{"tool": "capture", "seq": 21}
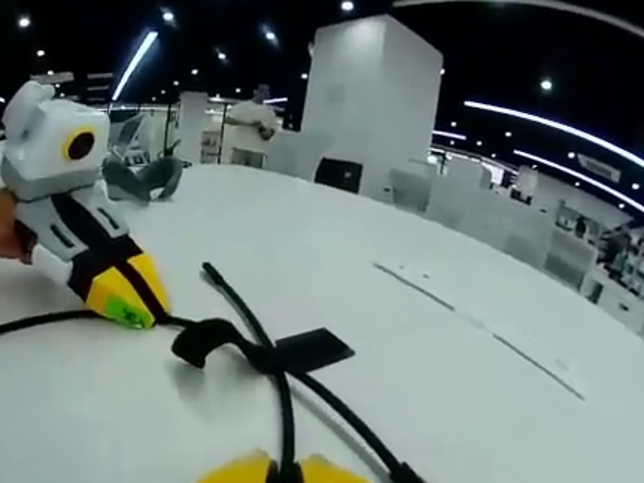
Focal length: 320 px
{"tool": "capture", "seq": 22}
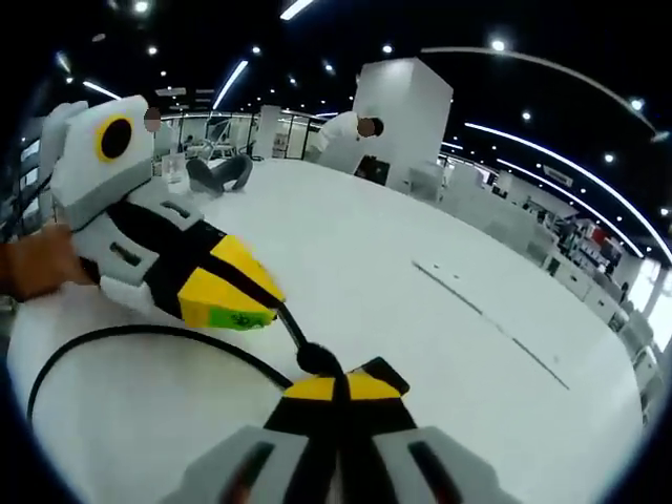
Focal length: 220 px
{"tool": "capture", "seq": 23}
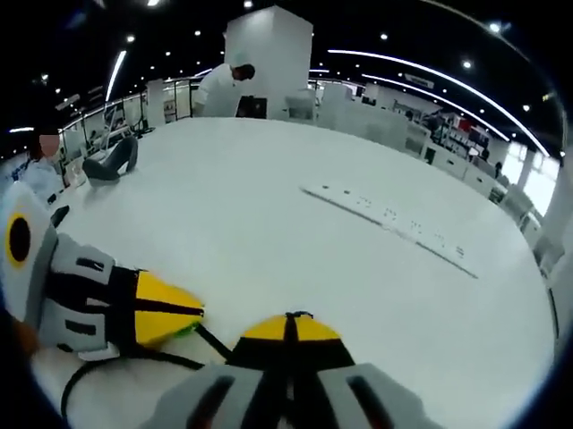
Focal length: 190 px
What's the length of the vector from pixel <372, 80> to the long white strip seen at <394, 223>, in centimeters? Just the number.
763.5
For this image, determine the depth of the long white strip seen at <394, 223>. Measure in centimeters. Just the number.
23.5
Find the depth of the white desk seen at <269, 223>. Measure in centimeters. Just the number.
21.8
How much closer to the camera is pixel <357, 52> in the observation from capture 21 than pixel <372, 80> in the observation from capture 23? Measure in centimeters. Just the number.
187.5
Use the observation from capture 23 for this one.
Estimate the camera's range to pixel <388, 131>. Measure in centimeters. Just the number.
74.8
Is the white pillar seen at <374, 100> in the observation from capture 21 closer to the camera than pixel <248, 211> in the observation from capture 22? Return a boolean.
False
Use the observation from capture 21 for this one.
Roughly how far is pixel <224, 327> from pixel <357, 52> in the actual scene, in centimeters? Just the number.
351.4
